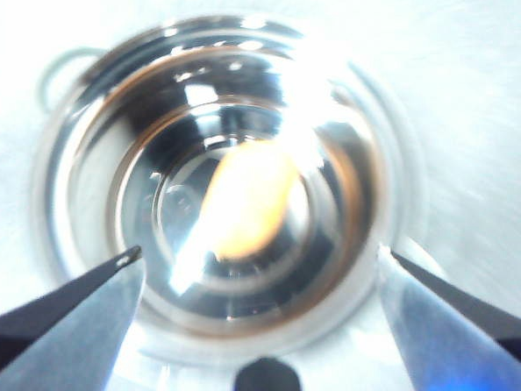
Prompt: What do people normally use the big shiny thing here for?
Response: It is normally used for holding, mixing or serving food.

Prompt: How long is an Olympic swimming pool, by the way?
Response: 50 metres

Prompt: The point near 247,200 — how far ahead of the fingertips along the approach axis in m?
Response: 0.127

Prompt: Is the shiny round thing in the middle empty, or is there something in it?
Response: It is not empty; a pale orange, oblong object is lying in it.

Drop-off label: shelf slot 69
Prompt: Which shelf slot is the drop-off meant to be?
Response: The drop-off is shelf slot 69.

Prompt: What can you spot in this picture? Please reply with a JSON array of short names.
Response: ["shiny metal bowl", "pale orange oblong object", "gripper fingers", "thin green loop", "pale surface"]

